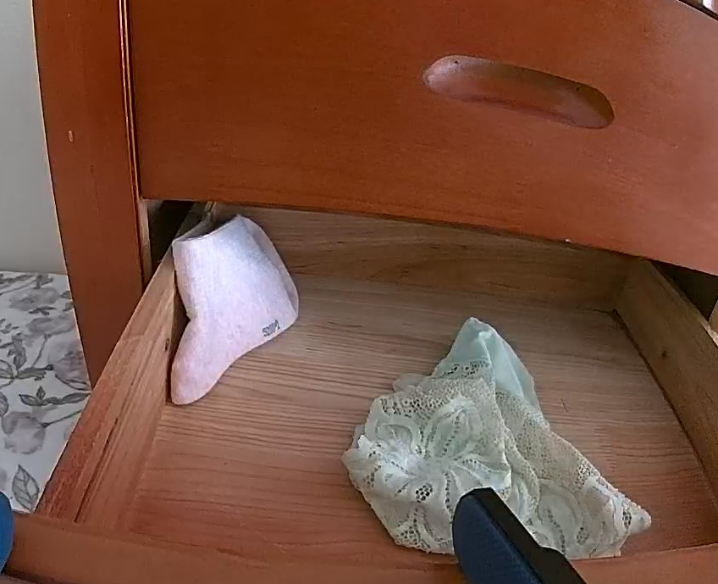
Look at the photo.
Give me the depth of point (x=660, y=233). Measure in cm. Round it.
27 centimeters
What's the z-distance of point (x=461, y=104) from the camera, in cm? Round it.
23 centimeters
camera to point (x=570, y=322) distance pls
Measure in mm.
398 millimeters
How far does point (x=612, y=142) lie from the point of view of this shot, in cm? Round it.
24 centimeters
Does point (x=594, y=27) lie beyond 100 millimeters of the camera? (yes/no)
yes
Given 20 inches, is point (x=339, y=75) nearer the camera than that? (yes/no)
yes
